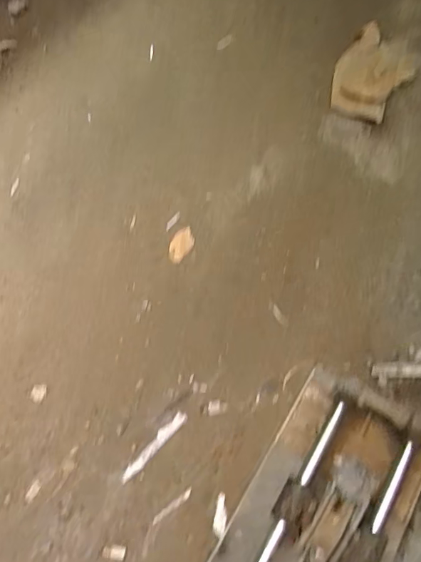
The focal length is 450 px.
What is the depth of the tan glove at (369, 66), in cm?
100.5
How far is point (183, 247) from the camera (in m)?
0.82
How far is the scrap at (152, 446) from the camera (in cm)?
67.9
